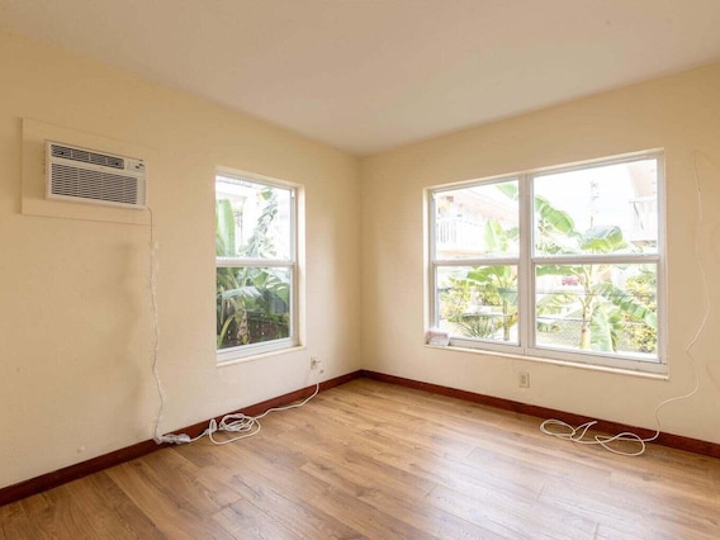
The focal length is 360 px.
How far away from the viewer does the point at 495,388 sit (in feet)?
9.90

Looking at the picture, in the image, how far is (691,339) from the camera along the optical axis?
2255 mm

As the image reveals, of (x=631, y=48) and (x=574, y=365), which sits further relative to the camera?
(x=574, y=365)

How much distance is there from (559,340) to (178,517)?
8.98 feet

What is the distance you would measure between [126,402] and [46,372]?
46 cm

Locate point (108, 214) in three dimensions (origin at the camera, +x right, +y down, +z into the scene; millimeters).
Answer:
(-1482, -326, 2129)

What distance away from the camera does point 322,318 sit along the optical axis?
3.50 meters

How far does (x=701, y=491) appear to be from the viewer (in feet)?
6.04

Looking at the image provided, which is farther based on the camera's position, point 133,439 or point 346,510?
point 133,439

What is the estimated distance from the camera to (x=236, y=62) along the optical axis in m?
2.13

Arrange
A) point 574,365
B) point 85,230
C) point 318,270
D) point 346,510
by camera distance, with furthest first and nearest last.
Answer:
point 318,270 > point 574,365 > point 85,230 > point 346,510

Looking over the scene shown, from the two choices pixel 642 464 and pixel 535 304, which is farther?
pixel 535 304

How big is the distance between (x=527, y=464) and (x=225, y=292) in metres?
2.36

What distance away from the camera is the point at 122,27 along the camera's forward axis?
182cm

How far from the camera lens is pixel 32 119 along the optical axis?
1.88 meters

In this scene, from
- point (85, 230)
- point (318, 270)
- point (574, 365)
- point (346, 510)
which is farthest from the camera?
point (318, 270)

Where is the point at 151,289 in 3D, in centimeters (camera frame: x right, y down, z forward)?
(-133, 12, 231)

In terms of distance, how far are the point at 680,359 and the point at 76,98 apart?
155 inches

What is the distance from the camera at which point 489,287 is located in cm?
318

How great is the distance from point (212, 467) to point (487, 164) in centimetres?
297

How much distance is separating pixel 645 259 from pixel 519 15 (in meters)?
1.80

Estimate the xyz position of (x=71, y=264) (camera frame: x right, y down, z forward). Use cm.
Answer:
(-160, -3, 200)

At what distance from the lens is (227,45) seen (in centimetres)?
197
